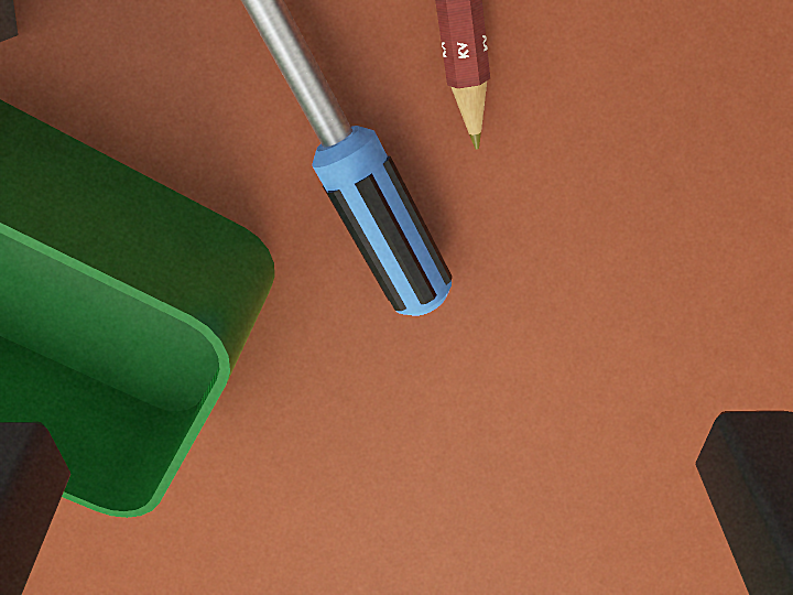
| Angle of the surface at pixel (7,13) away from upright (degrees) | 0 deg |
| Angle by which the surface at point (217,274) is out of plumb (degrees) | 0 deg |
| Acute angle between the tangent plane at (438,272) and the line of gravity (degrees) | 38 deg |
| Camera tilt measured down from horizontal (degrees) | 57 deg |
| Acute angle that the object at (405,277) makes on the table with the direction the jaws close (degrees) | 64 deg |
